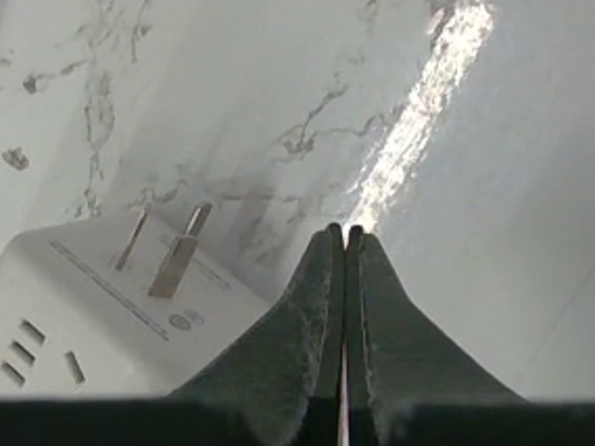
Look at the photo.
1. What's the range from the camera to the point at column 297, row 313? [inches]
4.2 inches.
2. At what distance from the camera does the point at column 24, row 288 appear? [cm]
19.8 centimeters.
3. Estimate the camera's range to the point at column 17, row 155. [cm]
27.0 centimeters.
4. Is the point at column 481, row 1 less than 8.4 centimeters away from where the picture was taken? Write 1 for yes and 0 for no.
0
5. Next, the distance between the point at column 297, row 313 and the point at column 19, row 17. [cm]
19.7 centimeters.
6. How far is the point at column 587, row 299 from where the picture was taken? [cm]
19.4 centimeters.
